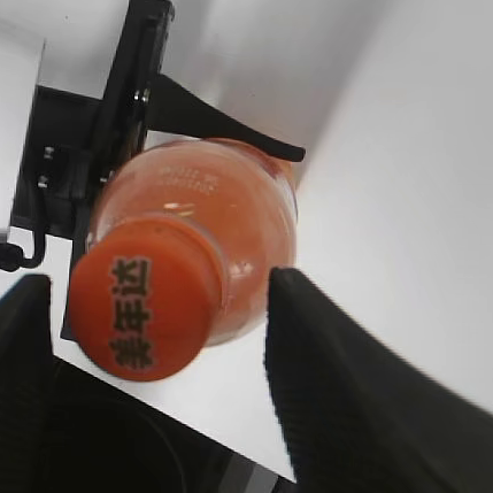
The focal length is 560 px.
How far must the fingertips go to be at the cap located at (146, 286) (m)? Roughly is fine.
Approx. 0.02 meters.

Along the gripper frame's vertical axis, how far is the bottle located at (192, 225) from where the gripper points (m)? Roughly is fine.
0.02 meters up.

